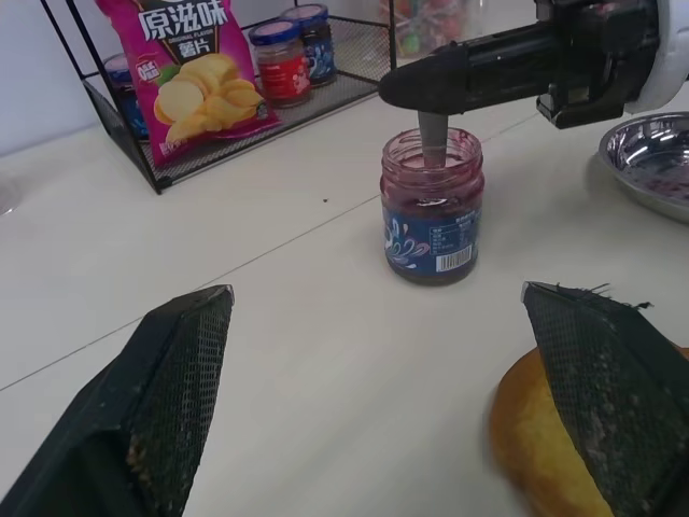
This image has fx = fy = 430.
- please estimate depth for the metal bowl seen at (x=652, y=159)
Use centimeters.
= 32.0
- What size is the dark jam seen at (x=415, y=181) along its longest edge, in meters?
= 0.081
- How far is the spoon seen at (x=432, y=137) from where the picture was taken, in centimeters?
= 22.9
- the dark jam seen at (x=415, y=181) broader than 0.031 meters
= yes
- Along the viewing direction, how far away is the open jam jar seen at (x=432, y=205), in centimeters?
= 22.2
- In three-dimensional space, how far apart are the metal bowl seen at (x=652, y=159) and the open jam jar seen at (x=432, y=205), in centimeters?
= 21.7
